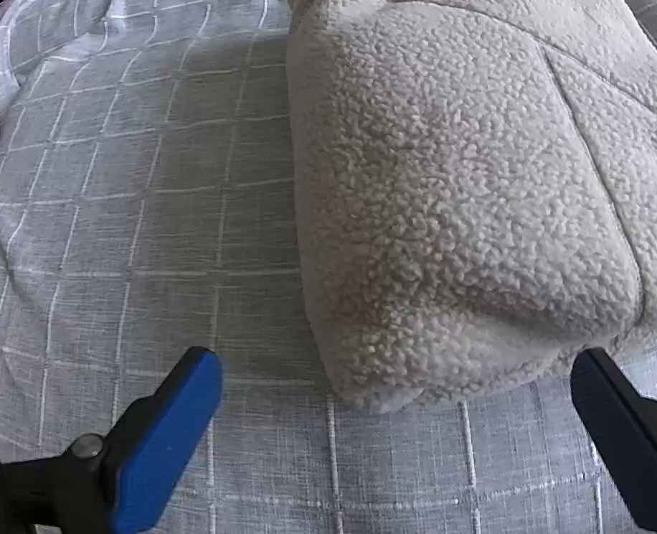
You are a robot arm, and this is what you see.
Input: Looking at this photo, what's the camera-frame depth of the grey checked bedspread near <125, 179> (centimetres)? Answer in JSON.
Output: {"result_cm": 28.0}
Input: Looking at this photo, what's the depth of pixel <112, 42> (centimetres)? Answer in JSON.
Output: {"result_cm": 38.3}
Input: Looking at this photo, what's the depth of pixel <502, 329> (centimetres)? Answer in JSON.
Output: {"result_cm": 14.6}
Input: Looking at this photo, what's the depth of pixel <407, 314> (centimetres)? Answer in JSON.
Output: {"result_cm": 14.7}
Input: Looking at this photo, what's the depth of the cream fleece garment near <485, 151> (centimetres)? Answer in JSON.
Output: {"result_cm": 15.7}
